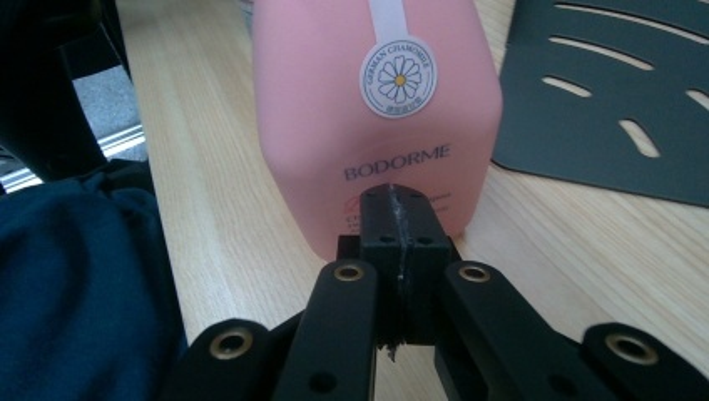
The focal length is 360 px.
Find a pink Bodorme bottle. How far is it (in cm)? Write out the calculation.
Location: (377, 109)
Edge pixels: (260, 129), (495, 129)
Span in the image = 495 - 260 = 235 px
True span: about 6.2 cm
Distance from the camera = focal length * true span / span in the image = 360 * 6.2 / 235 = 9.5 cm
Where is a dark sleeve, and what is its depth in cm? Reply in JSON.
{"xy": [76, 284], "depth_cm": 17.3}
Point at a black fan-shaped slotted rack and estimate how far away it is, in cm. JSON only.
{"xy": [619, 101], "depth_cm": 18.1}
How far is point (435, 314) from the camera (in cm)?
7.8
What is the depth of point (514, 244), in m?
0.144
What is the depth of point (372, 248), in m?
0.078
